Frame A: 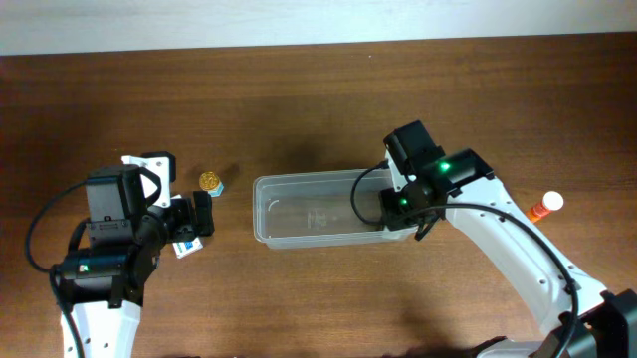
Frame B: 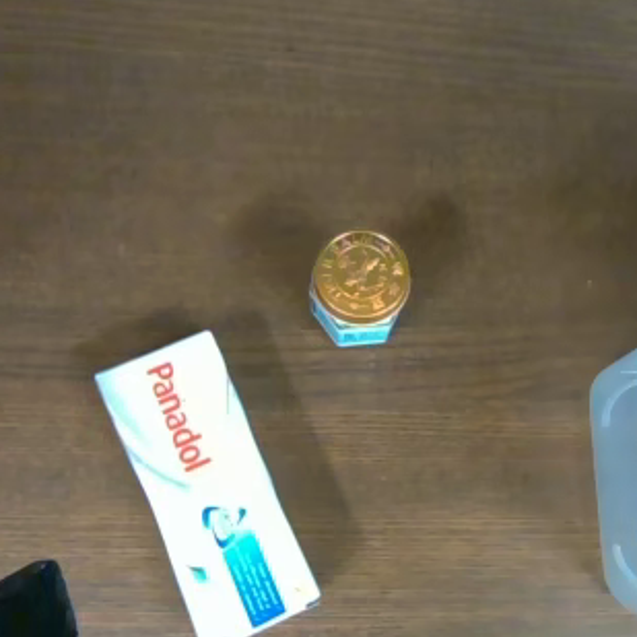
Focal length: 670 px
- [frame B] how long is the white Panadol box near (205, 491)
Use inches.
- Maybe 4.7 inches.
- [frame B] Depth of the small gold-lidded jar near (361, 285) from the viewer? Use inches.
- Estimated at 10.7 inches.
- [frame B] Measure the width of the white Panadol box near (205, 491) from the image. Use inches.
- It's about 1.8 inches across.
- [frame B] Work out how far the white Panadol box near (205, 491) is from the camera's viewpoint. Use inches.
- The camera is 10.4 inches from the white Panadol box near (205, 491).
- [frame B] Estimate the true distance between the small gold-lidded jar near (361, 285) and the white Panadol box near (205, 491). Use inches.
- Roughly 4.1 inches in a straight line.
